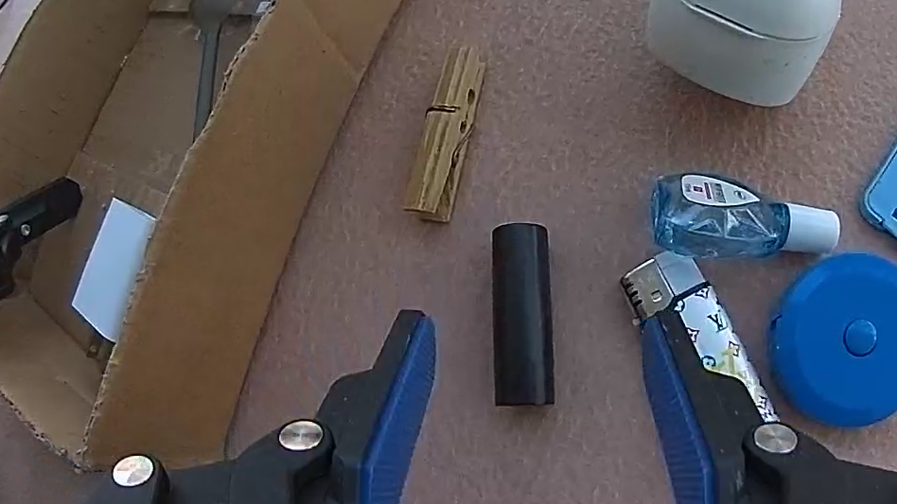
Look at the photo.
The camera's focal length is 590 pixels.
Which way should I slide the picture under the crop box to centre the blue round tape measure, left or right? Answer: Left.
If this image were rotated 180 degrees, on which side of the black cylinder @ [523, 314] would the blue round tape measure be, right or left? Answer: Left.
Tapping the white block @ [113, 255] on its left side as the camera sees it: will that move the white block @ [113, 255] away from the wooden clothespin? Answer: No.
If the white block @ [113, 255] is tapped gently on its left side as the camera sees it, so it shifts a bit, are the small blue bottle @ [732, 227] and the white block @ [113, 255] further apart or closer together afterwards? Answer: Closer together.
